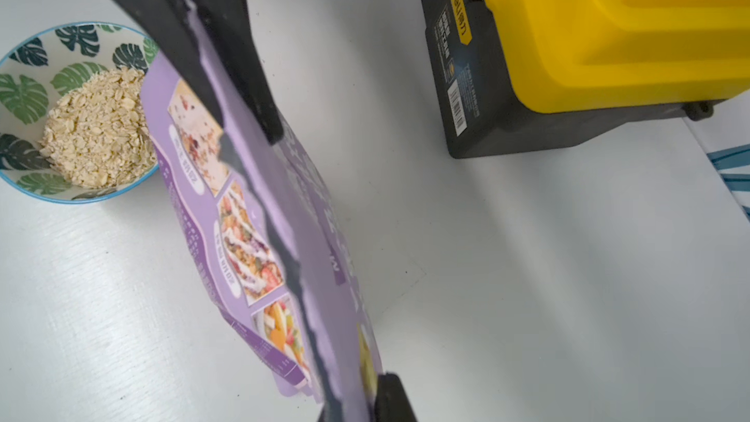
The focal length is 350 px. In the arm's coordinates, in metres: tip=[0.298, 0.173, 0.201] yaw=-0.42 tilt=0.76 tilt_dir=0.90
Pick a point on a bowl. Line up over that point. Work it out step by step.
Bowl: at (47, 66)
Where the gripper would land: (309, 327)
Error right in the image ≈ -0.196 m
Error up in the image ≈ 0.165 m
Image right, in the arm's axes = (cos(yaw), sin(yaw)) = (cos(-0.42), sin(-0.42)) = (0.913, -0.408)
Image up, in the arm's axes = (-sin(yaw), cos(yaw)) = (0.408, 0.913)
Move = error right · image right + error up · image up = -0.196 · (0.913, -0.408) + 0.165 · (0.408, 0.913) = (-0.112, 0.231) m
Goal = tip + move = (0.298, 0.173) + (-0.112, 0.231) = (0.186, 0.404) m
Distance to move = √((-0.112)² + 0.231²) = 0.257 m
Lined up already (within 0.02 m)? 0.257 ≥ 0.02, so no
